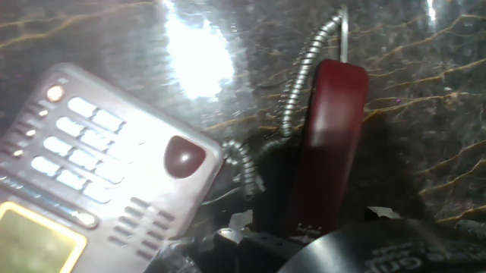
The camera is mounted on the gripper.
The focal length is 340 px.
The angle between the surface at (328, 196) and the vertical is 88°.
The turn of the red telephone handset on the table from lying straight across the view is 77°.
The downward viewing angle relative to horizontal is 82°.
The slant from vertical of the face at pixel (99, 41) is 90°.
